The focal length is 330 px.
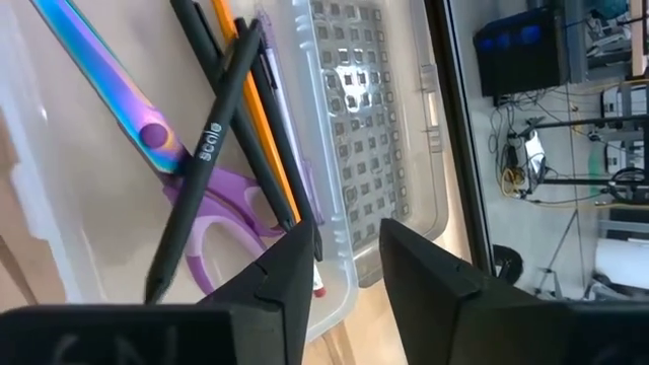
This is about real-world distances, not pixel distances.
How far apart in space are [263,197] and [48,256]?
0.314ft

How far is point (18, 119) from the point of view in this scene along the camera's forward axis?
4.08 inches

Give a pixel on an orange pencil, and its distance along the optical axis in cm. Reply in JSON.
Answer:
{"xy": [254, 112], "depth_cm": 17.8}

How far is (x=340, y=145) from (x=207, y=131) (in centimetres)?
11.5

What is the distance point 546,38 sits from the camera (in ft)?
6.92

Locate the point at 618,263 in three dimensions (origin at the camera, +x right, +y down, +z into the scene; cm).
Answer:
(370.9, 101.9, 411.9)

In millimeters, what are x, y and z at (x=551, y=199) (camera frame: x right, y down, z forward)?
(2448, 182, 3525)

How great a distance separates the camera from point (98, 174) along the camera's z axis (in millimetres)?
146

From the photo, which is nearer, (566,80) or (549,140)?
(566,80)

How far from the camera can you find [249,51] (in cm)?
16.8

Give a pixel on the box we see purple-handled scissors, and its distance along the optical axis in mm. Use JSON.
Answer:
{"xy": [221, 211], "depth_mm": 160}

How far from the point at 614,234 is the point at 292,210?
220.08 inches

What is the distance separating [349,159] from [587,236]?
5223mm

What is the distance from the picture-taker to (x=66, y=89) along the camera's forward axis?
0.14 m

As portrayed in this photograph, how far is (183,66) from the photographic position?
16.9cm

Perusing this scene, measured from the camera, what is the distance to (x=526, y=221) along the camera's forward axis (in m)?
3.10

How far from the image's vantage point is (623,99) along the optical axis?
12.354ft

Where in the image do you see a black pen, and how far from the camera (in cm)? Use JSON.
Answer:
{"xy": [208, 152], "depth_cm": 14.4}

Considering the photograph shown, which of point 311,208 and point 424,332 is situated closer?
point 424,332
